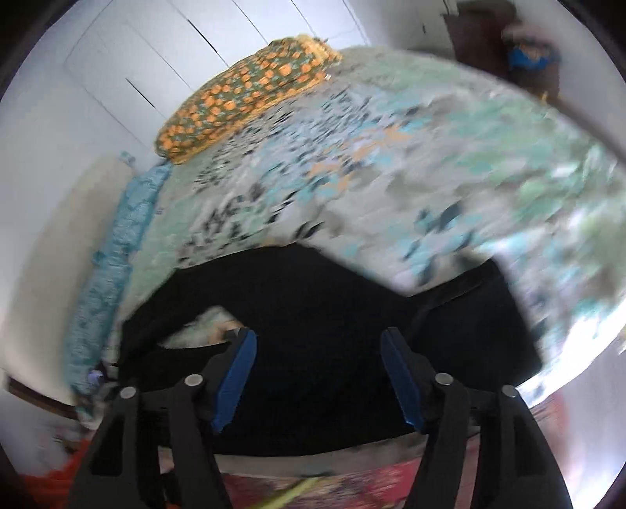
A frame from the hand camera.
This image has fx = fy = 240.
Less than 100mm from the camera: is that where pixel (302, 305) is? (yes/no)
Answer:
No.
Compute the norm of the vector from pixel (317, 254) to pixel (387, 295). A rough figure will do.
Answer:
13cm.
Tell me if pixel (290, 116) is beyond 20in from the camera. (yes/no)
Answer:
Yes.
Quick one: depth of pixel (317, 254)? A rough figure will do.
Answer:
36cm.
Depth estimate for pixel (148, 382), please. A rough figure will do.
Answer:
40cm.
